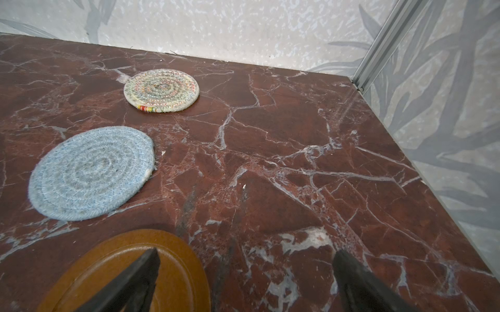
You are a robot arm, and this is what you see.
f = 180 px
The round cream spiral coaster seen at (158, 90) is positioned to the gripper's left.
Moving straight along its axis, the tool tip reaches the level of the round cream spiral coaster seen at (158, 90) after 8.7 in.
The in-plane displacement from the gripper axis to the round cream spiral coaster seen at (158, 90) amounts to 4.9 in to the left and 2.0 in up.
